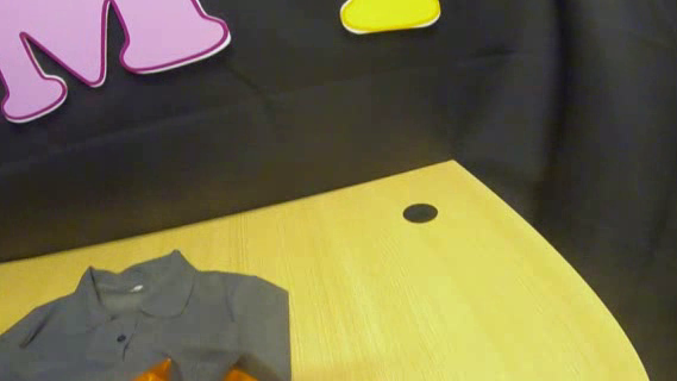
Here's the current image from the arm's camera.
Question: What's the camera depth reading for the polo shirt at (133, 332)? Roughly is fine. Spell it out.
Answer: Four hundred twenty-one millimetres.

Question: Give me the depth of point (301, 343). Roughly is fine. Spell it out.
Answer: Three hundred ninety-six millimetres.

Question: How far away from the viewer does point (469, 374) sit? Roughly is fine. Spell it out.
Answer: Three hundred twenty-two millimetres.

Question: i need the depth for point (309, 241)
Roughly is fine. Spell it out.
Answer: Five hundred seventy-seven millimetres.

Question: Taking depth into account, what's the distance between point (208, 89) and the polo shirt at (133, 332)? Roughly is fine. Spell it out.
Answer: Three hundred ninety-five millimetres.

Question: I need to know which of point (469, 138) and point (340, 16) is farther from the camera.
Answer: Point (469, 138).

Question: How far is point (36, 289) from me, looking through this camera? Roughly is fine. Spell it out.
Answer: Five hundred twenty millimetres.

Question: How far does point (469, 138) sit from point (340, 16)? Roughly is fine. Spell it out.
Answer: Three hundred fifty-six millimetres.

